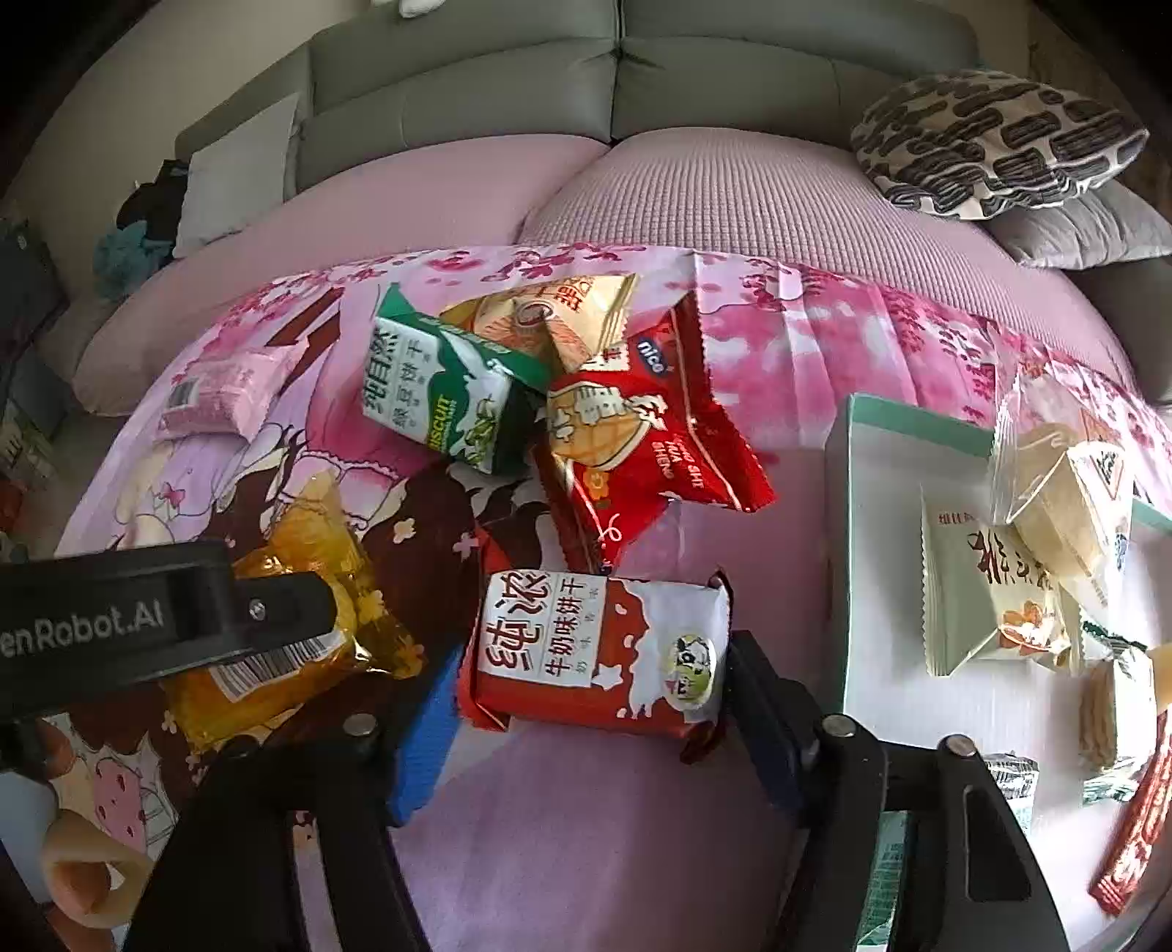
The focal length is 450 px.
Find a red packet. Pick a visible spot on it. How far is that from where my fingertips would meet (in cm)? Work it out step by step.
Where the fingertips would meet: at (597, 640), depth ~ 12.9 cm
Red packet: at (628, 656), depth ~ 10.5 cm
Ahead = object depth - fingertip depth = 10.5 - 12.9 = -2.4 cm
Right of the fingertips ~ 0.7 cm
Down from the fingertips ~ -0.3 cm
Distance = sqrt(ahead**2 + right**2 + down**2) = sqrt((-2.4)**2 + 0.7**2 + (-0.3)**2) = 2.5 cm
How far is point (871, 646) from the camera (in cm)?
11.7
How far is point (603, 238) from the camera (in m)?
0.299
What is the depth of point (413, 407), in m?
0.150
